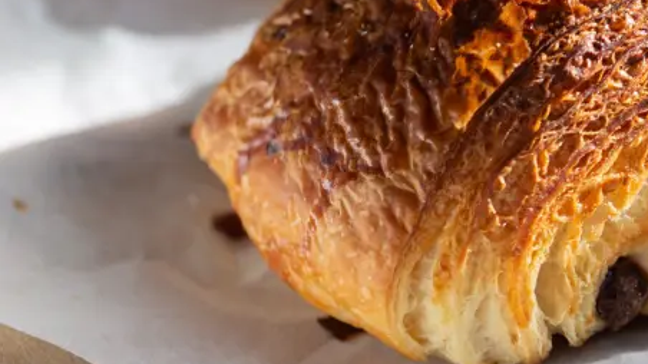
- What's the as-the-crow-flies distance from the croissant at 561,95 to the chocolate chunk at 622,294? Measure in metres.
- They're about 0.033 m apart.
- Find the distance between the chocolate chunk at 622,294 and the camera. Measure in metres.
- It's 0.287 m away.
